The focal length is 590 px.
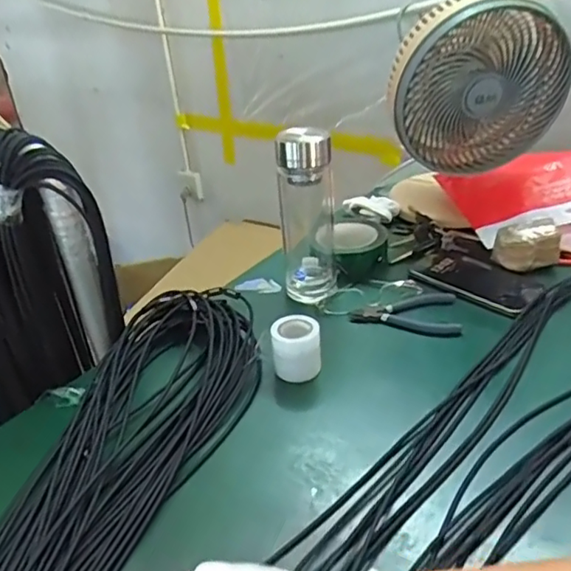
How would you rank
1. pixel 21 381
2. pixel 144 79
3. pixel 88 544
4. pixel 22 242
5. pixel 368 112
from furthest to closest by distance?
pixel 144 79 → pixel 368 112 → pixel 21 381 → pixel 22 242 → pixel 88 544

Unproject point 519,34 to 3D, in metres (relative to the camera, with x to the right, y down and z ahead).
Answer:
(0.298, -0.320, 0.750)

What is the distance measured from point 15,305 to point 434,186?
2.022ft

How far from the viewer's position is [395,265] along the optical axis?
31.21 inches

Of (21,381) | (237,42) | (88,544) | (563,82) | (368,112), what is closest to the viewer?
(88,544)

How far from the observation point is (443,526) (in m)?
0.456

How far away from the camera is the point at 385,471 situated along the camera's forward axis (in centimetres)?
50.9

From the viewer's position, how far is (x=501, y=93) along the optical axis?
0.742 metres

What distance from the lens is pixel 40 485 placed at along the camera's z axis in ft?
1.593

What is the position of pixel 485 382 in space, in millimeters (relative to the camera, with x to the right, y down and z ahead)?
(195, 94, 573)

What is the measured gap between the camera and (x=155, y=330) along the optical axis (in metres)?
0.669

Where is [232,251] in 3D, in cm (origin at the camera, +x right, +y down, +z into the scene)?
(-15.3, -9.6, 168.7)

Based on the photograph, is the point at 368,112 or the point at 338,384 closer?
the point at 338,384

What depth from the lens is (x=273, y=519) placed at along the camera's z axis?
497 mm

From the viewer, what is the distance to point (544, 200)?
85.4 centimetres

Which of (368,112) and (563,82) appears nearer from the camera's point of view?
(563,82)

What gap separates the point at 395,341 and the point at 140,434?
29.3cm

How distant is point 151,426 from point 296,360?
6.14 inches

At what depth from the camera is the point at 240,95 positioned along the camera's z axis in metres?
1.601

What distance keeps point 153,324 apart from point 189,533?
0.948 ft

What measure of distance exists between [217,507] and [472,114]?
577mm

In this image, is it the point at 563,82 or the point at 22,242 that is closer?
the point at 22,242

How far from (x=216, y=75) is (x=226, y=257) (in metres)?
0.503
